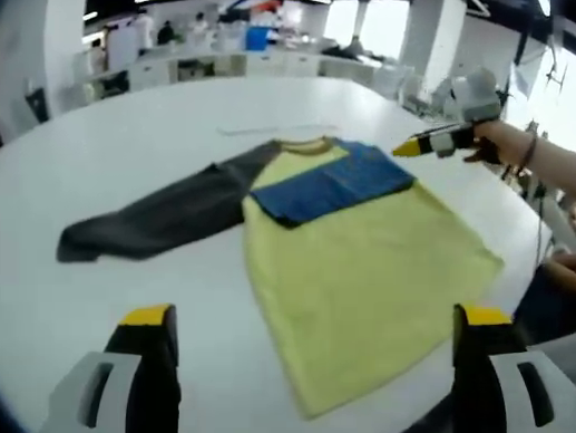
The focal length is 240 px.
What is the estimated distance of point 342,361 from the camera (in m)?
0.18

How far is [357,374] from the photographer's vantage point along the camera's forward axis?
174 millimetres

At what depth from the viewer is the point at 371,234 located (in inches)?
11.90

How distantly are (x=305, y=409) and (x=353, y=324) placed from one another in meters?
0.10

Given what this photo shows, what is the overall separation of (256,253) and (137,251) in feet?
0.49

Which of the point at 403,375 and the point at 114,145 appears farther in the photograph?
the point at 114,145

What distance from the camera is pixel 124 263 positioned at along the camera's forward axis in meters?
0.23

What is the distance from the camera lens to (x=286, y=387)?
0.17 metres

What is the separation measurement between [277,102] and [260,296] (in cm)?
61.3

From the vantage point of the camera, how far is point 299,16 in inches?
165.10

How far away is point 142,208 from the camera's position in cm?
29.5

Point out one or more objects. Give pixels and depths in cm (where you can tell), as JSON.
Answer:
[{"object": "worktop", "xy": [93, 157]}, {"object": "shirt", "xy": [360, 269], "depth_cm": 26.1}, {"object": "grey sleeve", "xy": [159, 219], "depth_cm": 28.4}]

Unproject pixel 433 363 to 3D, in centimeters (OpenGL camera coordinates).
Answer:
(14.4, -15.4, -17.5)

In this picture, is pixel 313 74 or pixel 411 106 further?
pixel 411 106

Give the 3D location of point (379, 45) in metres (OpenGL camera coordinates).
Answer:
(1.899, 3.760, -3.920)

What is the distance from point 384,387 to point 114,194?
443 millimetres

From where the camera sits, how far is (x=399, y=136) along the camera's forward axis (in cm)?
57.9

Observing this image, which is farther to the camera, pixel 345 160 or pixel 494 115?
pixel 345 160
